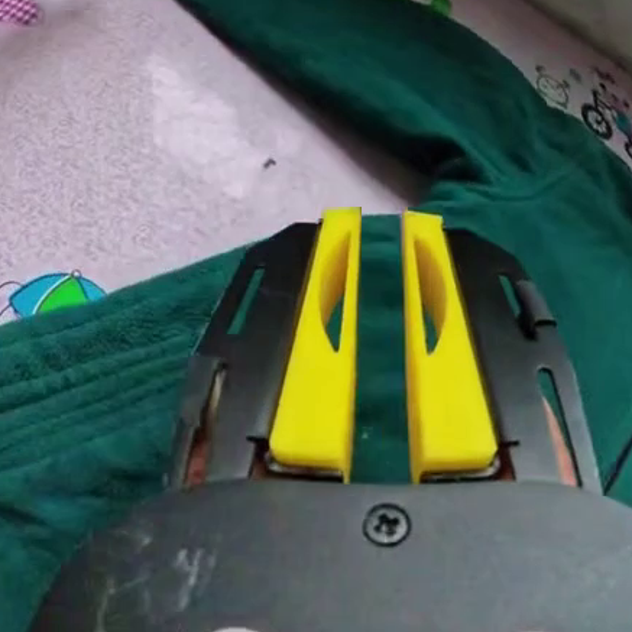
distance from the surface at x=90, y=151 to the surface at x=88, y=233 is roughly 6.3 cm
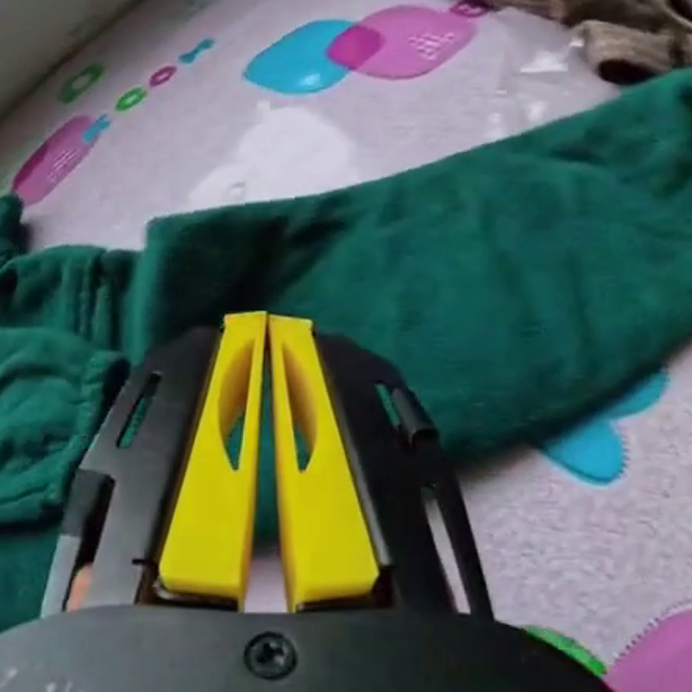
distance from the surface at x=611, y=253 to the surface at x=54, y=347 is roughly 37.7 cm
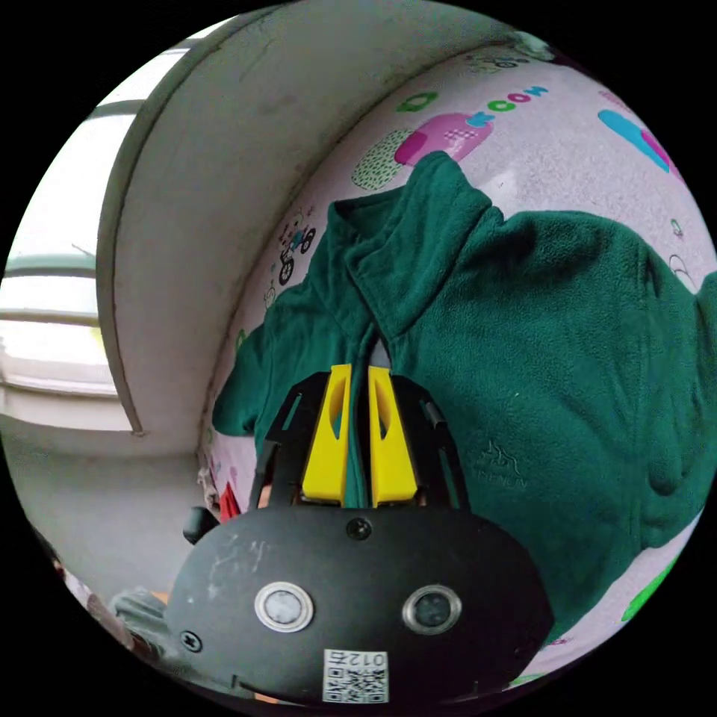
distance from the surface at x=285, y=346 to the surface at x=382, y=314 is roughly 17.9 cm
